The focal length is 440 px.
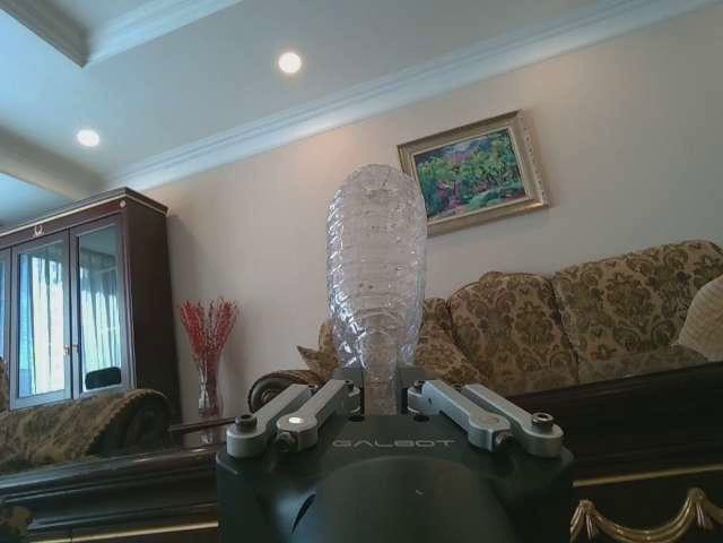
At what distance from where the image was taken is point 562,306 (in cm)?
222.1

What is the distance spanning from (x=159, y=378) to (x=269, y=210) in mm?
1348

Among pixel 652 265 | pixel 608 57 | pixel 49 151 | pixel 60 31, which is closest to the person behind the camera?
pixel 652 265

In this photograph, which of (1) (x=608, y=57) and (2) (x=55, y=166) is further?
(2) (x=55, y=166)

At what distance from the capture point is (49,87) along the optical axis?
2.613m

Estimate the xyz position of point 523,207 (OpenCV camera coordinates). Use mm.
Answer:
(1006, -406, 2656)

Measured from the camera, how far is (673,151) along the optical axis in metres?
2.492

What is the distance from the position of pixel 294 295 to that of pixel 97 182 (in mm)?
2074

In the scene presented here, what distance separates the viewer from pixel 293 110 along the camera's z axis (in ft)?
10.490

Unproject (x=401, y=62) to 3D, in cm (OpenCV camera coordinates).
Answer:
(30.2, -141.6, 293.9)

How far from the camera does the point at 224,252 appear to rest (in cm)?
319.0

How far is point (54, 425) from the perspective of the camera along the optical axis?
1466 millimetres

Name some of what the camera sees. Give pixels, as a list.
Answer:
- bottle (376, 273)

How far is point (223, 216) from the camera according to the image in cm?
325.6

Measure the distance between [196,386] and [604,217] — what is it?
281.5 centimetres

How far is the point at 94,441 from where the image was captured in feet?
4.409

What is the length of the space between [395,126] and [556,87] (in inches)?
40.57

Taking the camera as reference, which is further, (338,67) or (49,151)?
(49,151)
